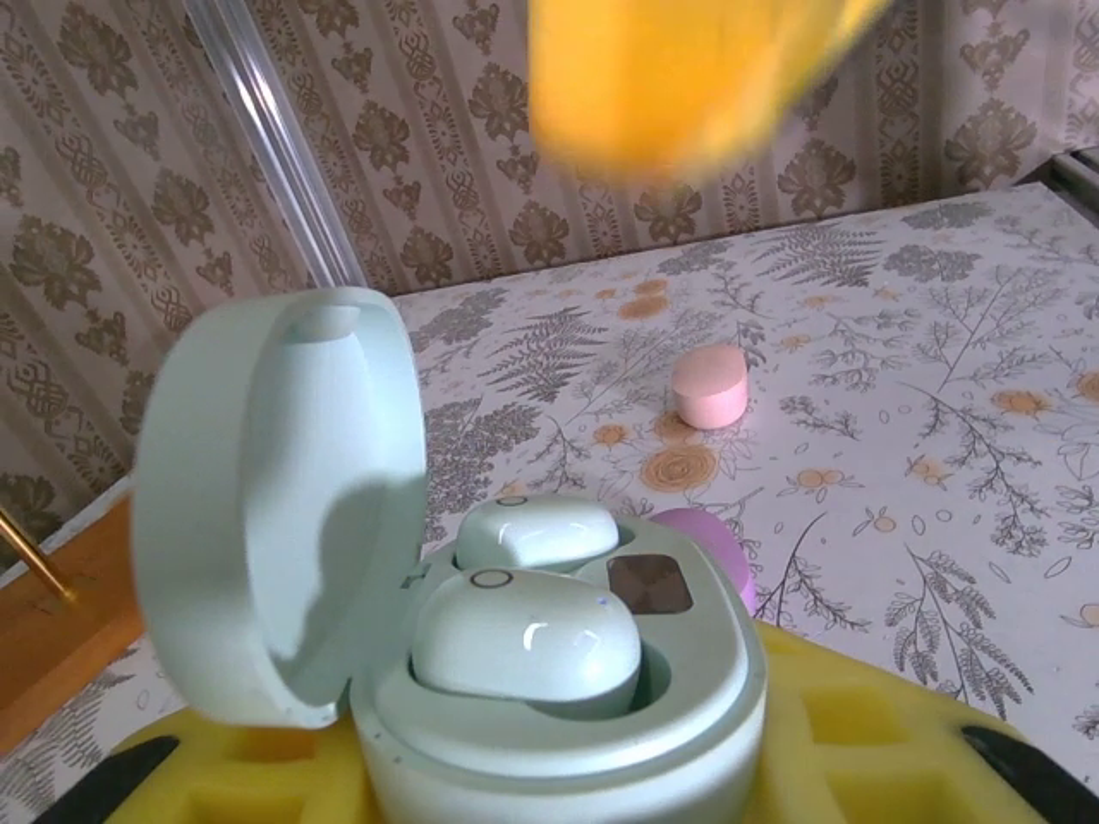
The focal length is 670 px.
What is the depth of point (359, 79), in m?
0.680
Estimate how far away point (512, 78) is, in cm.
64.1
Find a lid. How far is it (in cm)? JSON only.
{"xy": [280, 481], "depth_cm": 6.8}
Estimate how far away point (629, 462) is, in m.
0.360
